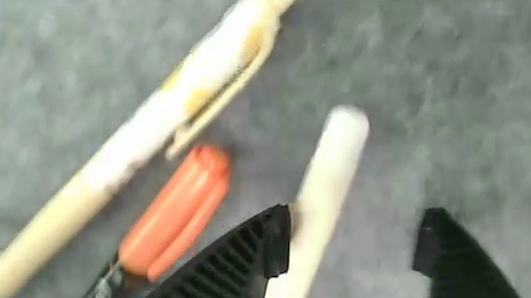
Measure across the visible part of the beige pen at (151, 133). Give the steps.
Real size ≈ 1.6 cm
Edges: (133, 116), (174, 155)
Size in pixels = √((174 - 133)² + (155 - 116)²) = 57 px
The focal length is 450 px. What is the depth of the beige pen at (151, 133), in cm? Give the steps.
Depth = focal length × real size / size in pixels = 450 × 1.6 / 57 = 12.6 cm
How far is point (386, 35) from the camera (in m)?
0.12
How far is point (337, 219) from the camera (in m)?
0.14
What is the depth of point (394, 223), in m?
0.14
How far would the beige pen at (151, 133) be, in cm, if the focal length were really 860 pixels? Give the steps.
Depth = focal length × real size / size in pixels = 860 × 1.6 / 57 = 24.1 cm
